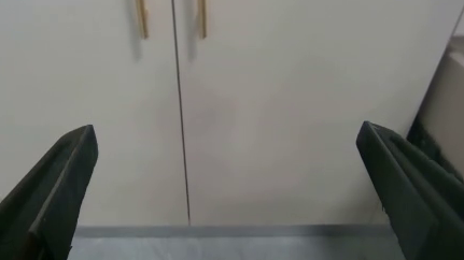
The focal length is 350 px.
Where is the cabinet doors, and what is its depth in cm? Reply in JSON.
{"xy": [292, 94], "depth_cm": 58.3}
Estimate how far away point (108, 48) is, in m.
0.53
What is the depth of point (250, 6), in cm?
49.2
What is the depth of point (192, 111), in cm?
60.3
